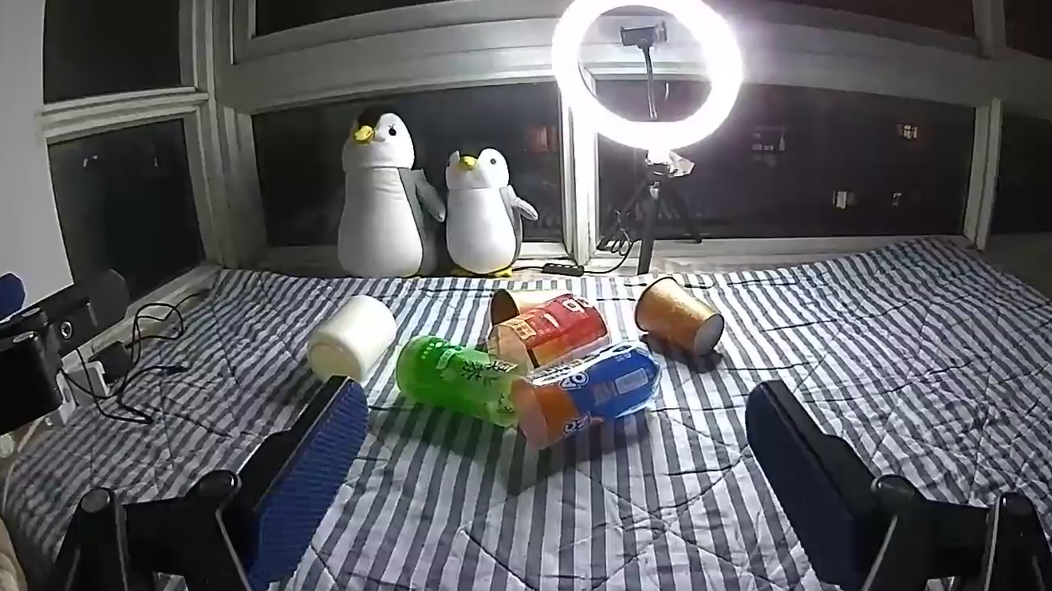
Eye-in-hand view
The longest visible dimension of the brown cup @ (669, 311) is 10.4 cm.
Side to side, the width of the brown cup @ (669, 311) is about 5.8 cm.
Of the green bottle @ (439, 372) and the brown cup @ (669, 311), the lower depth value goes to the green bottle.
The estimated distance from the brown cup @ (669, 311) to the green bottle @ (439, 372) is 25.8 cm.
